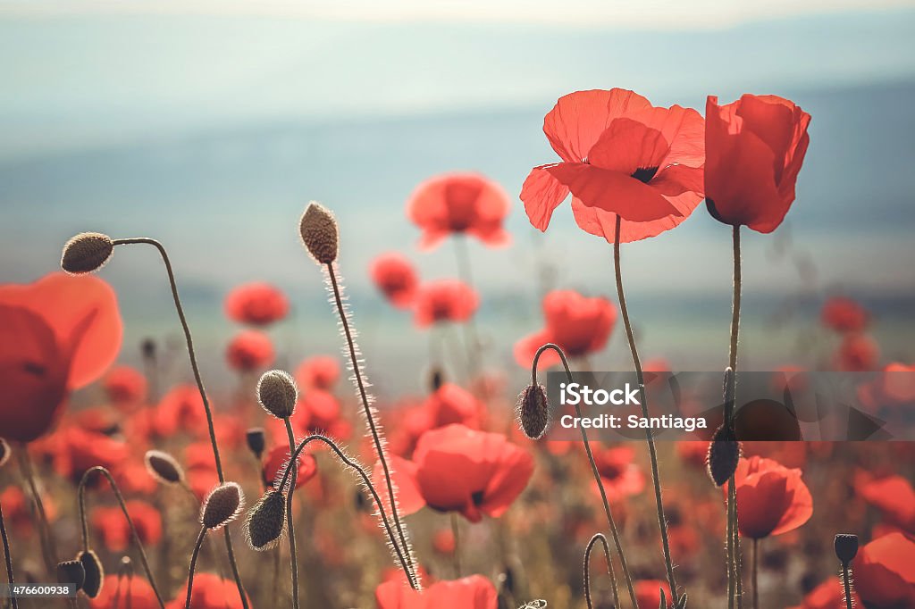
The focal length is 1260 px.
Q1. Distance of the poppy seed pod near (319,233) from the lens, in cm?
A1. I'd estimate 44.2 centimetres.

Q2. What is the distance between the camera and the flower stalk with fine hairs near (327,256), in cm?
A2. 44.7 centimetres, roughly.

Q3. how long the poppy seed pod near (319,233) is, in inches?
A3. It measures roughly 0.9 inches.

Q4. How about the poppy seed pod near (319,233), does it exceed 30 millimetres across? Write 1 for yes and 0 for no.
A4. 0

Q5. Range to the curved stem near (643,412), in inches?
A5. Around 15.9 inches.

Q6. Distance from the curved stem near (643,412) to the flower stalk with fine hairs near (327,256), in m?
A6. Just about 0.126 metres.

